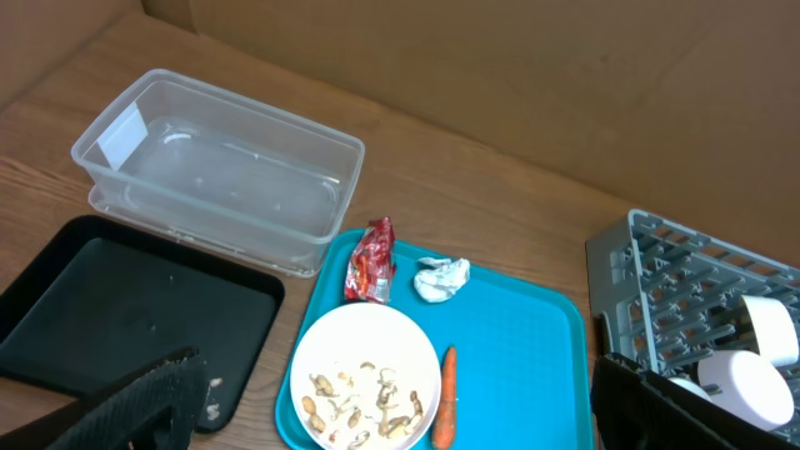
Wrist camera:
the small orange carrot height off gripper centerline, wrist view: 353 mm down
